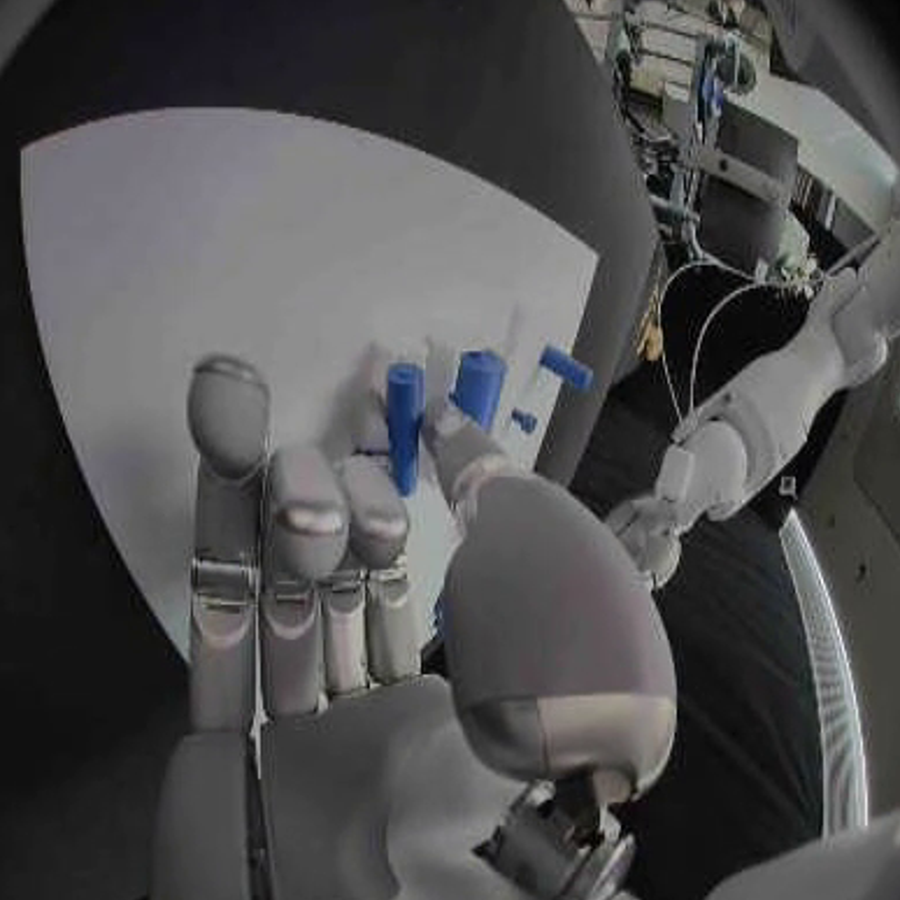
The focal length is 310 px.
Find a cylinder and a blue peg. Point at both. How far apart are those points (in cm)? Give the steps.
Cylinder: at (482, 377), depth ≈ 14.2 cm
Blue peg: at (403, 410), depth ≈ 13.0 cm
Offset across the image ≈ 4.0 cm
Depth offset = 14.2 − 13.0 = 1.2 cm
Straight-line distance = √(offset across the image² + depth offset²) = √(4.0² + 1.2²) = 4.2 cm
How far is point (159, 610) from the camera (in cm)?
10.0
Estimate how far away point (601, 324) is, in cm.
35.9
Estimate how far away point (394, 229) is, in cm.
10.5
